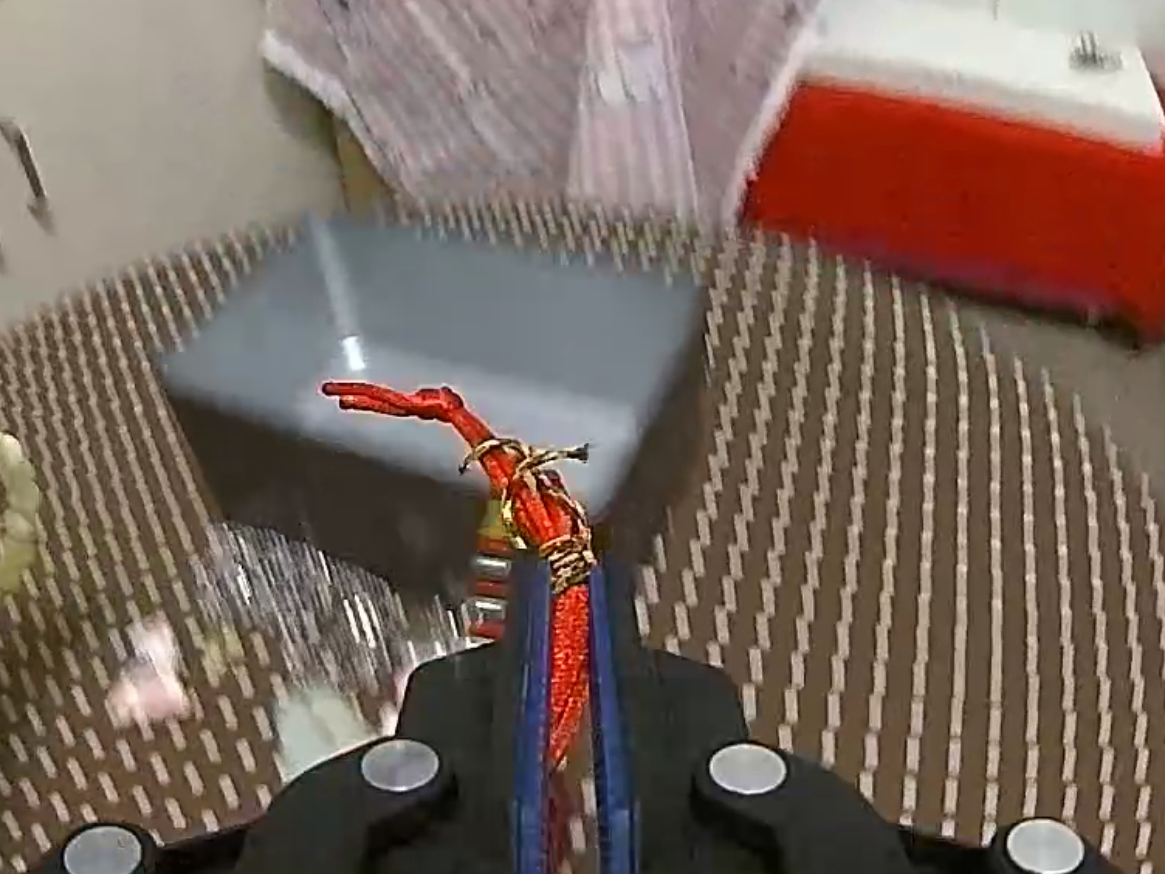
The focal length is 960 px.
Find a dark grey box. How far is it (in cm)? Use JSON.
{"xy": [560, 352], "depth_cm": 32.1}
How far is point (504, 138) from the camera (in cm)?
106.8
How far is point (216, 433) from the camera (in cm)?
27.2
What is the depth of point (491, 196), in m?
1.11
